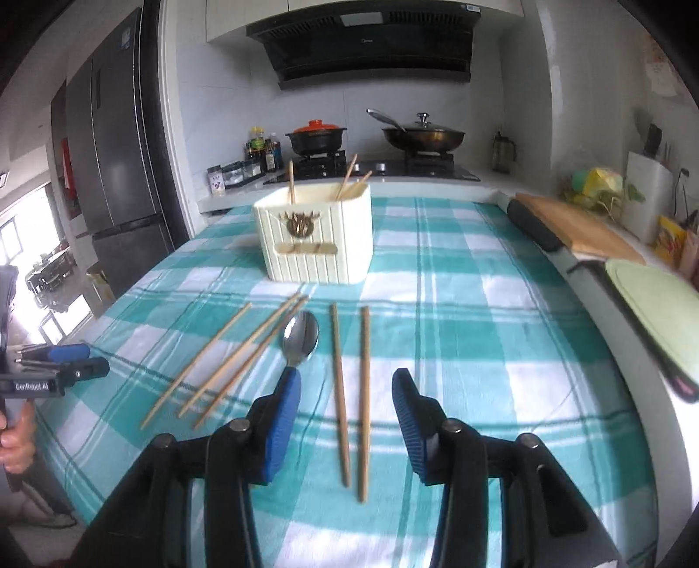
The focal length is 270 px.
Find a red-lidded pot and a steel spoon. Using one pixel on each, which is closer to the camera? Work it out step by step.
Red-lidded pot: at (316, 135), depth ≈ 87.9 cm
Steel spoon: at (302, 334), depth ≈ 29.4 cm
Compare the depths: 29.4 < 87.9
Closer to the camera: steel spoon
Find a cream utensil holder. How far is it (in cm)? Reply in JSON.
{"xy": [316, 233], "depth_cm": 35.6}
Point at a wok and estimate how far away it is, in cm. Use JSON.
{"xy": [421, 137], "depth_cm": 76.6}
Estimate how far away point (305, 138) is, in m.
0.892
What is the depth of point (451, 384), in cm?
23.9
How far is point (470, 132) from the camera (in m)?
0.997
